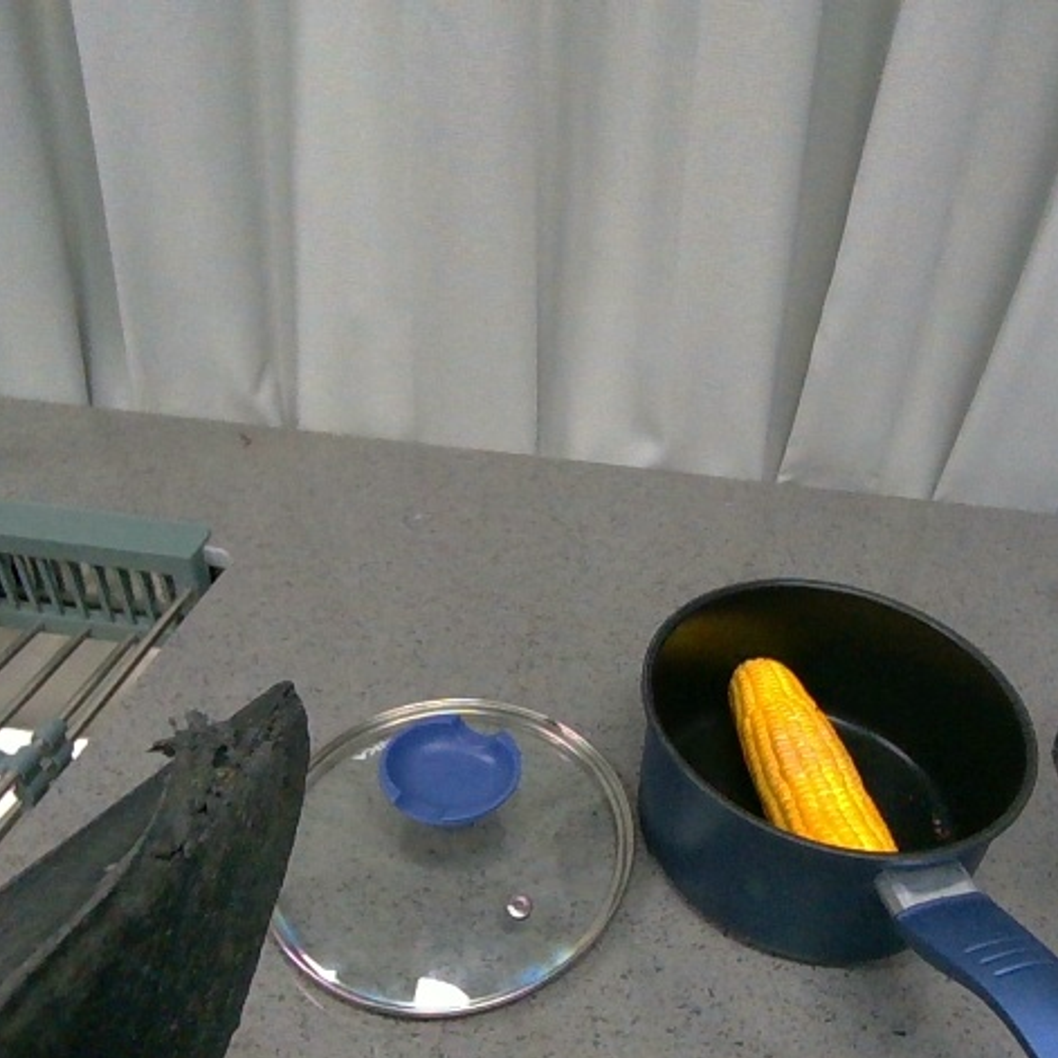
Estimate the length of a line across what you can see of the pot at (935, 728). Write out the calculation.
Actual span ≈ 15.2 cm
Edge pixels: (851, 965), (985, 658)
Span in the image = √((985 − 851)² + (965 − 658)²) = 335 px
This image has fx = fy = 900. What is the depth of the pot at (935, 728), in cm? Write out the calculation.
Depth = focal length × actual span / span in the image = 900 × 15.2 / 335 = 40.8 cm
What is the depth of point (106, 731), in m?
0.467
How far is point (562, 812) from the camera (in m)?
0.435
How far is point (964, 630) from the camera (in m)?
0.584
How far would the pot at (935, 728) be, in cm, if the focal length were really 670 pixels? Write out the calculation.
Depth = focal length × actual span / span in the image = 670 × 15.2 / 335 = 30.4 cm
